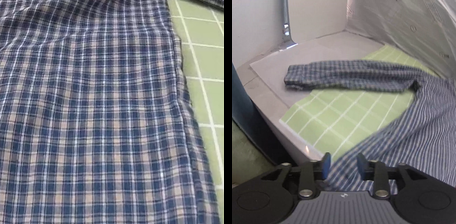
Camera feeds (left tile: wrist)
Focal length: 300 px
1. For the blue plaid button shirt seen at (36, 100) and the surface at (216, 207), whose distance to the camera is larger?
The blue plaid button shirt seen at (36, 100)
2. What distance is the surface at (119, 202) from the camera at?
159mm
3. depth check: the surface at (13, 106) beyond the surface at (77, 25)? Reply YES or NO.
NO
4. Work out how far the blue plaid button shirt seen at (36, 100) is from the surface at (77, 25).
98mm
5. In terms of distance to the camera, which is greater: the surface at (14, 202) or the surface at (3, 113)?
The surface at (3, 113)
